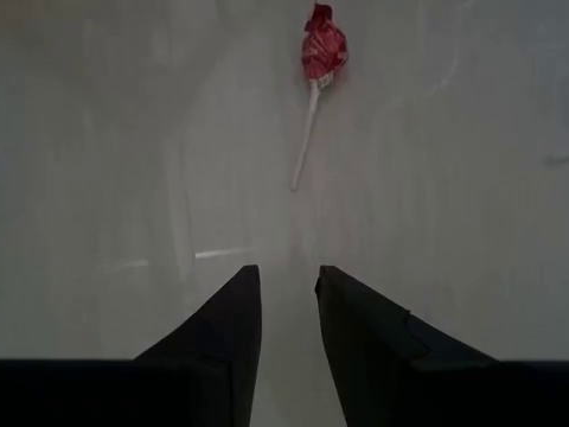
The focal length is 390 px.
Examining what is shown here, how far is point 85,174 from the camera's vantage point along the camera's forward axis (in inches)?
7.10

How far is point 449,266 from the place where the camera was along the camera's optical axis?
16.7 cm

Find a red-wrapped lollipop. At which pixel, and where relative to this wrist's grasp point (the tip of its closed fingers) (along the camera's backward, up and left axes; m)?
[320,59], offset (-0.062, 0.086, -0.013)

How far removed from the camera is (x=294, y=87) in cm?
18.5

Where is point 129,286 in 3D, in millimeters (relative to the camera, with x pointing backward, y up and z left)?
(-170, -33, 70)

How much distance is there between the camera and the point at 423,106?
18.0 centimetres

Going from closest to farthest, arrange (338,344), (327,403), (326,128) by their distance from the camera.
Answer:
(338,344), (327,403), (326,128)

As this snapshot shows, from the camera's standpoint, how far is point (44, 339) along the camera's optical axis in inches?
6.55

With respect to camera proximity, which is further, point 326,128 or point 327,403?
point 326,128

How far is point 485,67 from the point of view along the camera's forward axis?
0.18 meters

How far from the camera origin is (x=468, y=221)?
17.0 centimetres

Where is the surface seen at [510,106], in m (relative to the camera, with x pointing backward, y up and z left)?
(-0.179, 0.048, -0.100)

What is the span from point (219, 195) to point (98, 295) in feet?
0.23

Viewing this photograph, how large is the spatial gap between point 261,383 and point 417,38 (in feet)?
0.56

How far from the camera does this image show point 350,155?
17.7 cm

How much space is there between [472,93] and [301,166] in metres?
0.08

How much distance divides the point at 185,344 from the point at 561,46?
0.687 ft

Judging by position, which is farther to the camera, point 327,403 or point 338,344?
point 327,403
